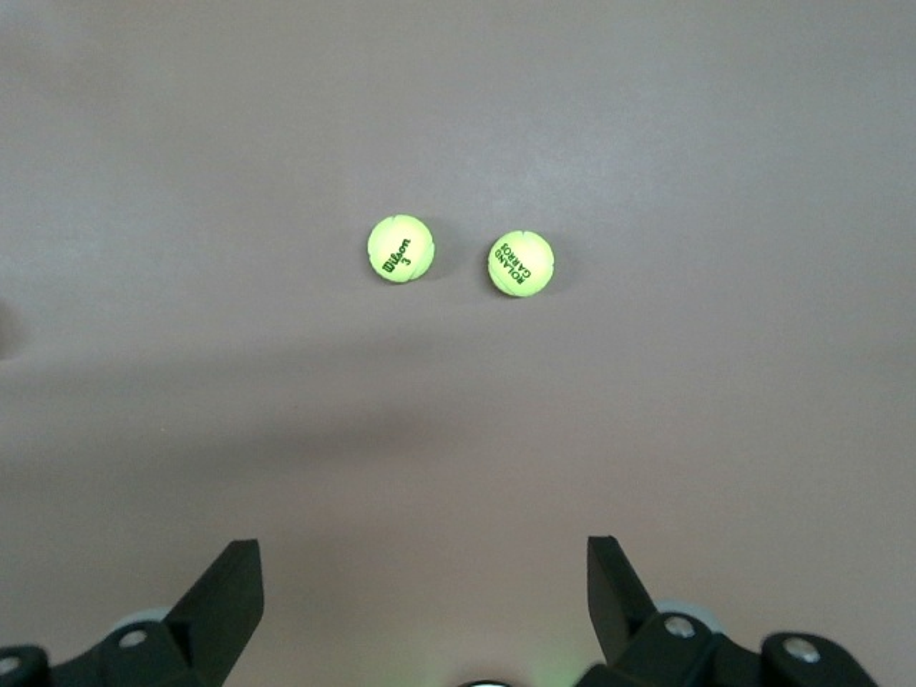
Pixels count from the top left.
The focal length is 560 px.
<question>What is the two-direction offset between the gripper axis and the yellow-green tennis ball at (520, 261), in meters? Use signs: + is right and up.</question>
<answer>(0.073, 0.098)</answer>
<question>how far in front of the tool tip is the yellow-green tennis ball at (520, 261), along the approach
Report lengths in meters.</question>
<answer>0.402</answer>
